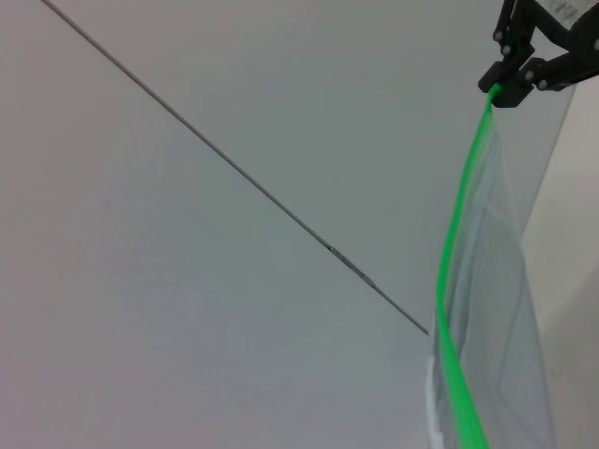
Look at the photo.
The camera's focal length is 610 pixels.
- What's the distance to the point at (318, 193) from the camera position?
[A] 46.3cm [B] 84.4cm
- A
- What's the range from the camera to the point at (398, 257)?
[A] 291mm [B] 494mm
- B
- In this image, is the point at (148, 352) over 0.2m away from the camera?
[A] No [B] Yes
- B
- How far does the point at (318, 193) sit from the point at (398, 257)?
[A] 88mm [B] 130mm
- A
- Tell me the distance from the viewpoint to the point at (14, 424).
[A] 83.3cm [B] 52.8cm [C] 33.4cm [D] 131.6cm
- C
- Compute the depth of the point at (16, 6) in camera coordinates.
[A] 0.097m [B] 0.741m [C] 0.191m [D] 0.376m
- D
